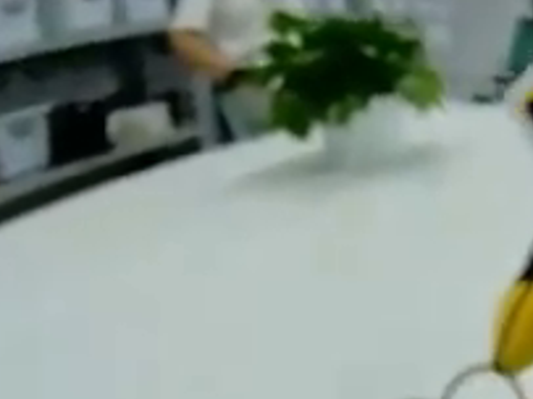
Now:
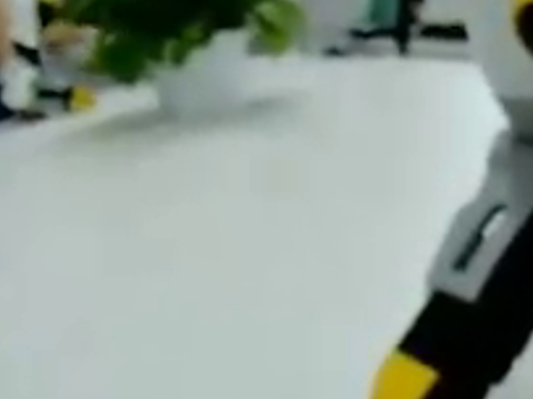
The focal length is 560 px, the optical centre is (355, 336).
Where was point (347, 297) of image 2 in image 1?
[451, 299]
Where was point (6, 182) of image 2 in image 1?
[207, 213]
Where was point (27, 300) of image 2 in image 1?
[245, 294]
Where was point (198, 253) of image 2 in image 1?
[360, 270]
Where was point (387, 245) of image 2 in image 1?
[484, 269]
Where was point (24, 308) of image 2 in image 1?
[244, 298]
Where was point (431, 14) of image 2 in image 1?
out of view
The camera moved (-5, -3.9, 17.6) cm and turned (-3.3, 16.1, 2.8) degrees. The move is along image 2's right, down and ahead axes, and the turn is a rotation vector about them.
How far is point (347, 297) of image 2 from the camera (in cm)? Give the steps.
In image 1: (451, 299)
Lens distortion: small
With the camera's turn undone = (451, 299) rotated by (3.3, -16.1, -2.8) degrees = (290, 266)
Shift in x = 290 - 347 = -57 px
Pixels from centre = 290 - 355 = -65 px
Depth = (focal length * move right - pixels from centre * move ahead) / shift = (560 * (-5) - (-65) * 17.6) / (-57) = (-2800 - (-1144)) / (-57) = -1656 / (-57) = 29.1 cm
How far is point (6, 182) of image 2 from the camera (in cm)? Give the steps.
In image 1: (207, 213)
Lens distortion: too large to triangulate
Depth by eye ≈ 54.3 cm
